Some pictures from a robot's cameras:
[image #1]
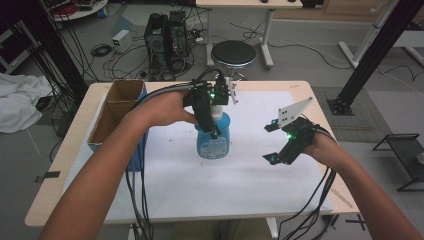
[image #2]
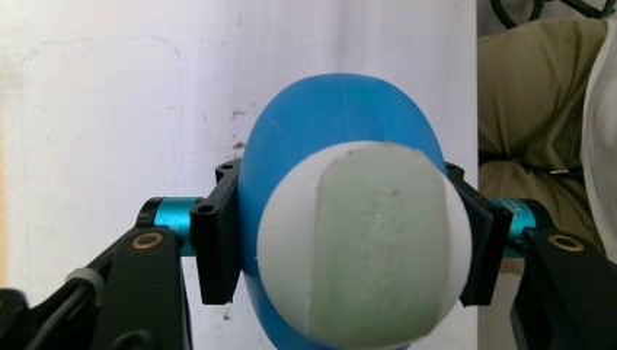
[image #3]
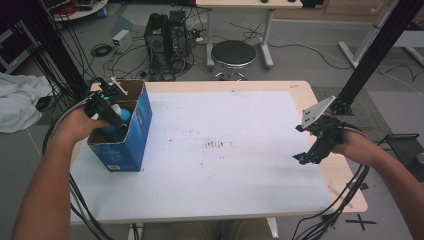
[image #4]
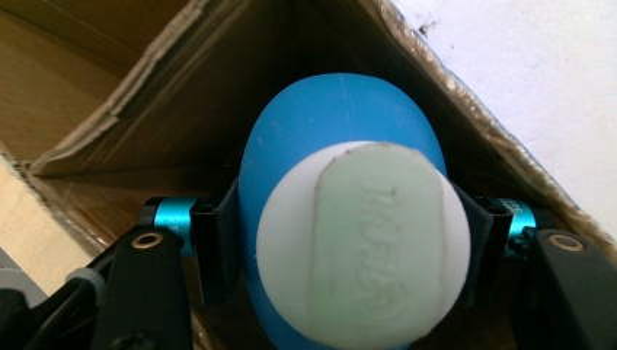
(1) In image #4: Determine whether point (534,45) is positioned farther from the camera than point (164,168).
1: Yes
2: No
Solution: 1
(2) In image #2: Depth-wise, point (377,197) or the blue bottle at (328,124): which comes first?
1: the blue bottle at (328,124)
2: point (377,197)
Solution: 2
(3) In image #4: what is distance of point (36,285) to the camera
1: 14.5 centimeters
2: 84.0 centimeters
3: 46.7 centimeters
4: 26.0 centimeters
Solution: 4
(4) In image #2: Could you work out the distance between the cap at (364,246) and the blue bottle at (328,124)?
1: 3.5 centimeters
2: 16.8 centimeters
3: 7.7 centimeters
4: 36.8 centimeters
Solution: 1
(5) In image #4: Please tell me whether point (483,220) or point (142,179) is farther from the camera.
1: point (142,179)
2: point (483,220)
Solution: 1
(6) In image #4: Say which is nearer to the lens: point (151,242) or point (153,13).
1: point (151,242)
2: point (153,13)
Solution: 1
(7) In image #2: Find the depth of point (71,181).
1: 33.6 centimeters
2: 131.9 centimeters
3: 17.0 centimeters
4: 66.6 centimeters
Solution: 1
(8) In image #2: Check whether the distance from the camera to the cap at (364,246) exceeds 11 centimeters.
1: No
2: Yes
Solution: 1
